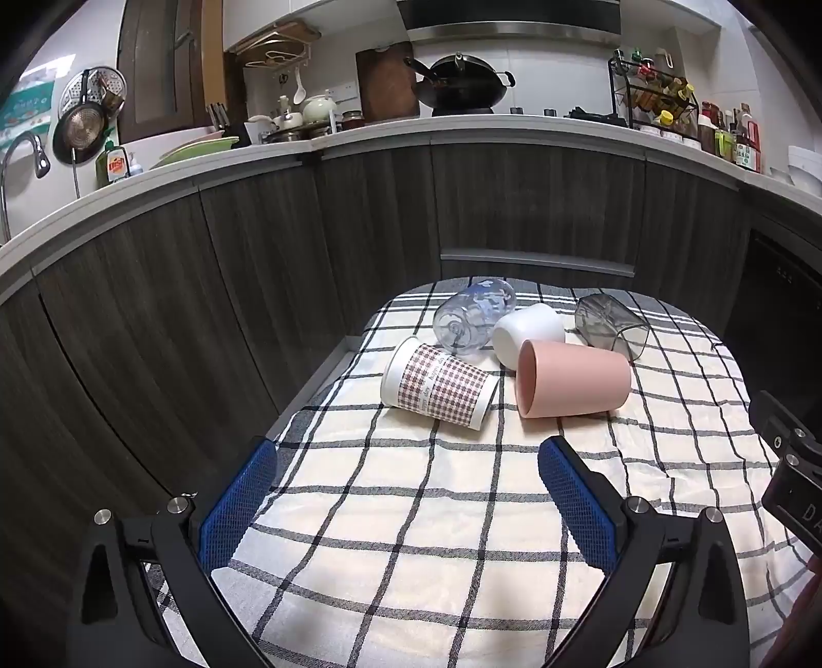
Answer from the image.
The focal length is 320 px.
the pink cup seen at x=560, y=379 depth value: 246 mm.
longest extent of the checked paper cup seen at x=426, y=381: 94 mm.
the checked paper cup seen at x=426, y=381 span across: 58 mm.
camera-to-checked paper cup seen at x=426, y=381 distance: 269 mm.
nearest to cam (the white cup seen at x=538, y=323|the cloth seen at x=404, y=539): The cloth.
